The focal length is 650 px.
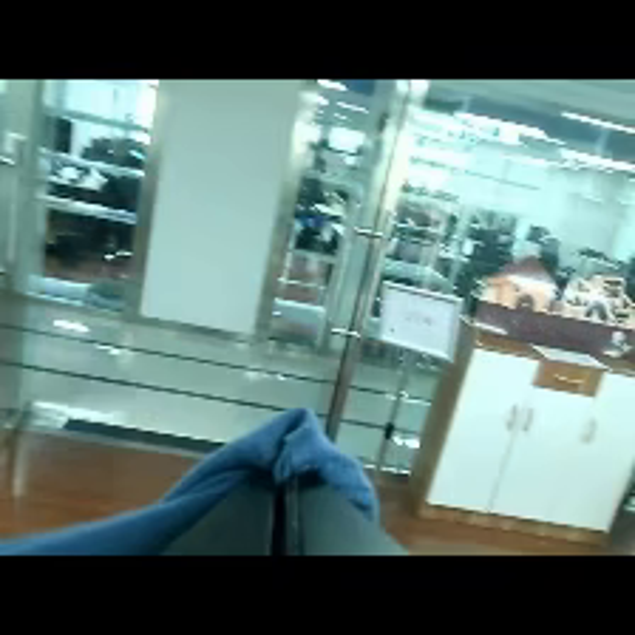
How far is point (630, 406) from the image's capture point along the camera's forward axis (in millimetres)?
1976
